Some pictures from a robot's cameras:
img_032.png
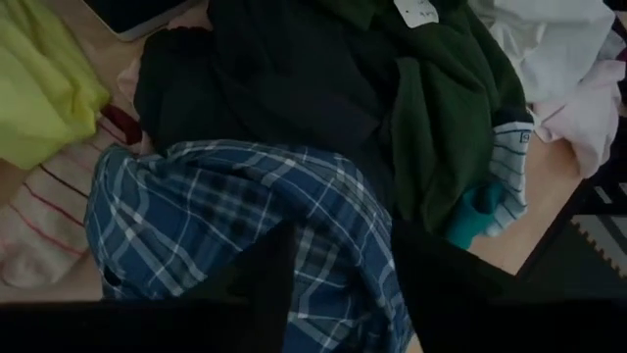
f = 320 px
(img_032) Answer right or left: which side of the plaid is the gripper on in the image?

Right.

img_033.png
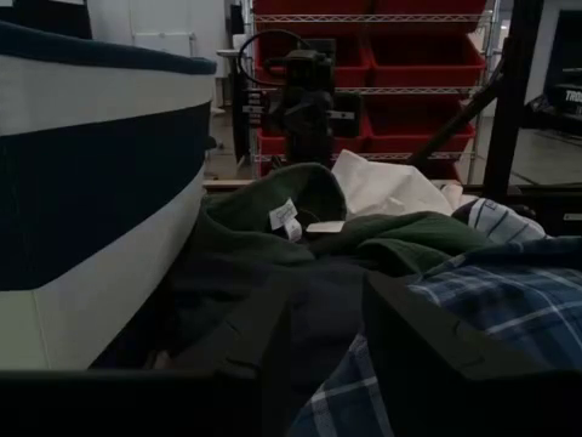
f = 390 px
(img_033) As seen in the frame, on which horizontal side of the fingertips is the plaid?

Right.

